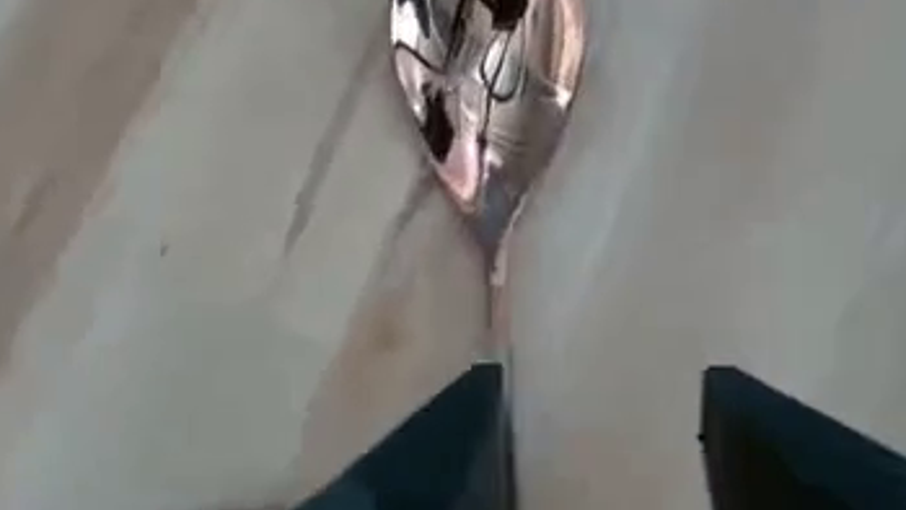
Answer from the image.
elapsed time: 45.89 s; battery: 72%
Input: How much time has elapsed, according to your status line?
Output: 45.89 s
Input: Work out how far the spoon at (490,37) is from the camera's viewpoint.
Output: 17.5 centimeters
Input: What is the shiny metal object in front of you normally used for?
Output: It is normally used for scooping, stirring or eating food.
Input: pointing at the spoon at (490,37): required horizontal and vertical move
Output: Left: 2.1 centimeters / up: 4.0 centimeters
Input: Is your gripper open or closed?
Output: It is open.
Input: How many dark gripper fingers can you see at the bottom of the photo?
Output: Two fingers.
